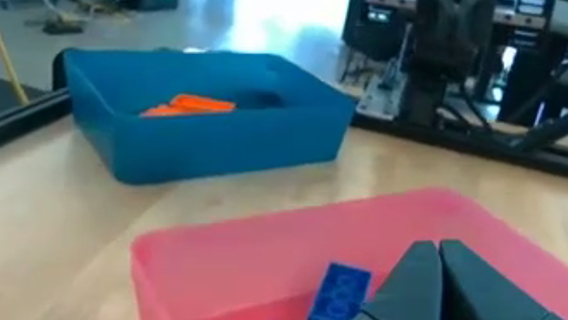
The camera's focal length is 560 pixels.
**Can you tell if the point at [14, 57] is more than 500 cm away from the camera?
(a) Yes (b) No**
b

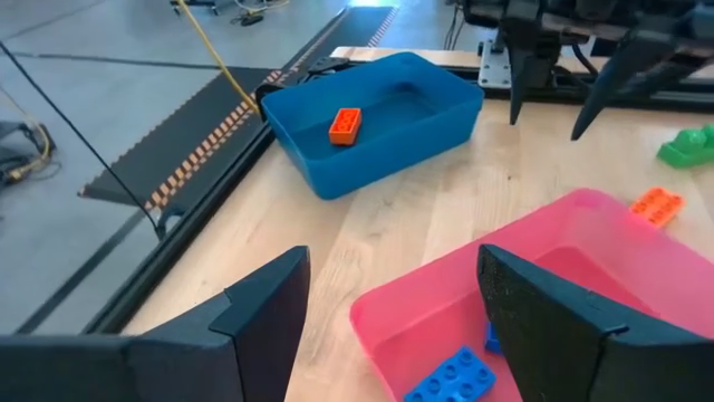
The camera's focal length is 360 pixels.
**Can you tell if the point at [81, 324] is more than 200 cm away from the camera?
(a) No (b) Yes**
a

